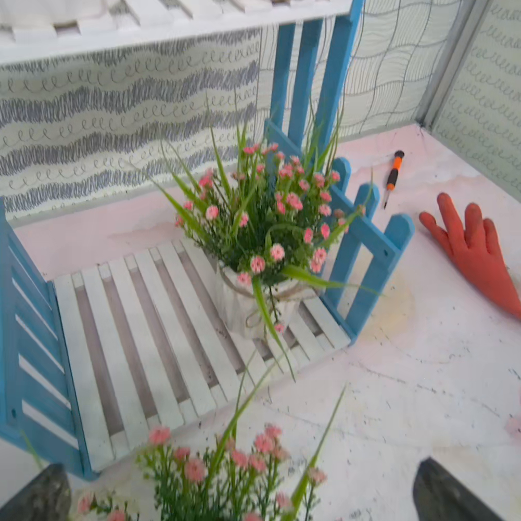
How big is the sideways gap from the hand to the blue-framed white slatted rack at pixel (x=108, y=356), and which way? I need it in millimetres. Tell me briefly. -> Something like 134 millimeters left.
Compute the distance along the gripper's forward axis from the finger tips to the blue-framed white slatted rack. I need it in millimetres. Tell me briefly. -> About 219 millimeters along the axis.
